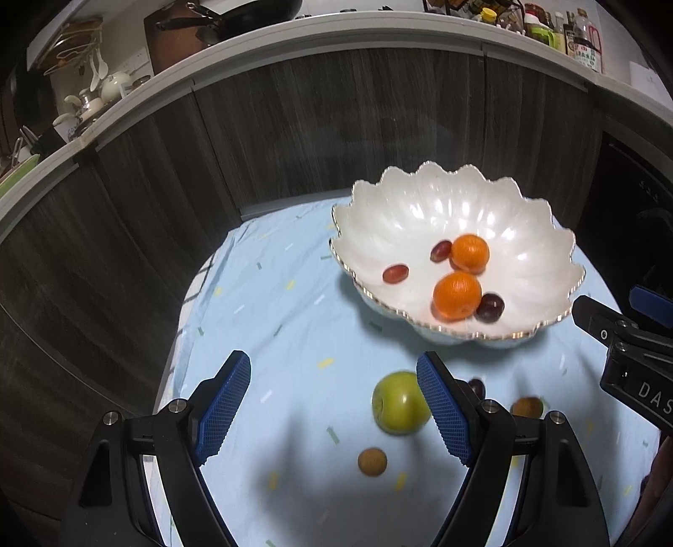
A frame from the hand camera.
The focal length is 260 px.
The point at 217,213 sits 23.1 in from the camera.
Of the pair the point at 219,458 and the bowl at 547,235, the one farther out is the bowl at 547,235.
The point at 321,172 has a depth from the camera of 20.5 in.
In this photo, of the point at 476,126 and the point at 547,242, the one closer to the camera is the point at 547,242.
